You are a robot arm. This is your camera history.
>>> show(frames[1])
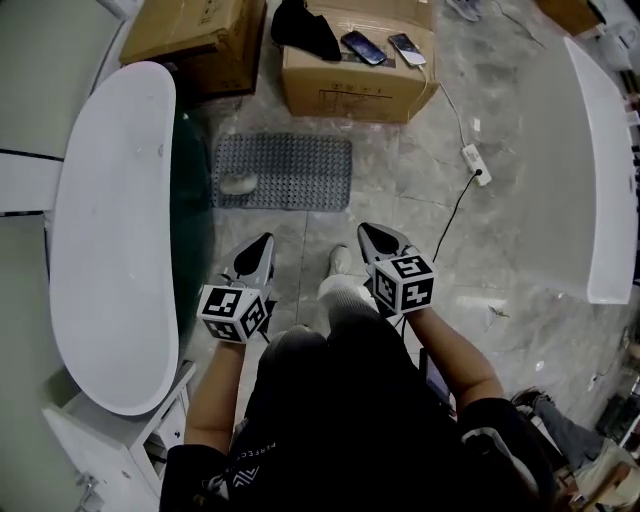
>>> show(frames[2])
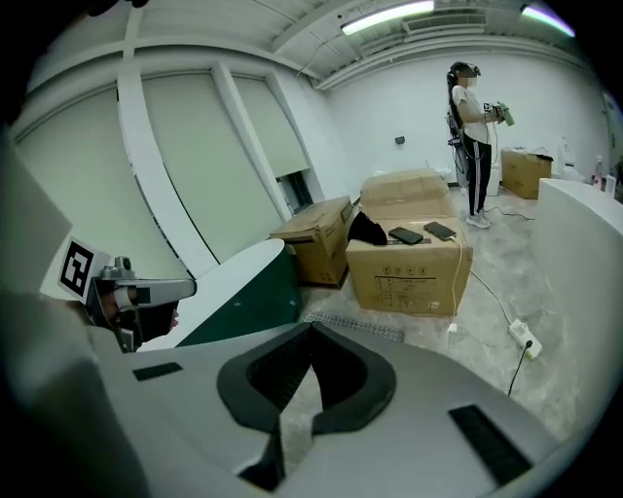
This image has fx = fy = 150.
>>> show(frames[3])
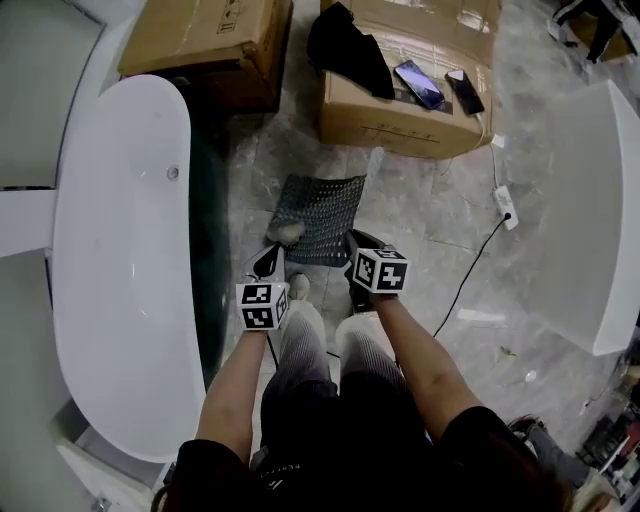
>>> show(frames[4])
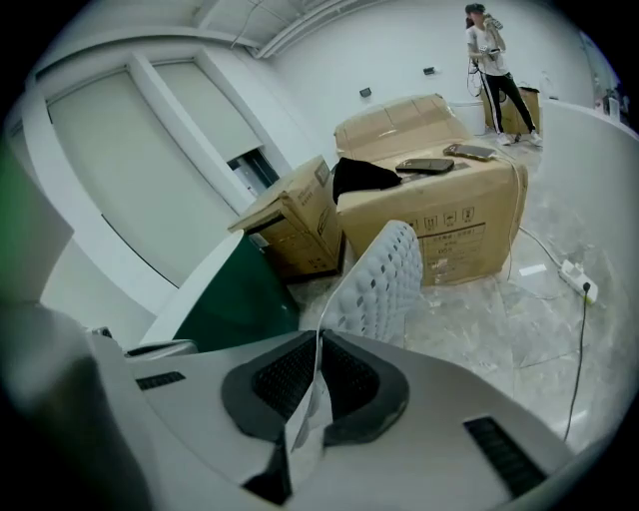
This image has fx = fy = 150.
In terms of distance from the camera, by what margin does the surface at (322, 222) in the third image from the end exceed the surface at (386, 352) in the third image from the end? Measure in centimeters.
90.0 cm.

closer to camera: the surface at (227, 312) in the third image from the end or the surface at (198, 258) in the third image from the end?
The surface at (227, 312) in the third image from the end.

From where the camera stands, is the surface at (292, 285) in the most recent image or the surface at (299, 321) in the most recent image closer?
The surface at (299, 321) in the most recent image.

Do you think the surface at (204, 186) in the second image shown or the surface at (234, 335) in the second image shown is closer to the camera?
The surface at (234, 335) in the second image shown.

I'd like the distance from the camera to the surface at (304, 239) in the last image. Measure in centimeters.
69.5 cm.

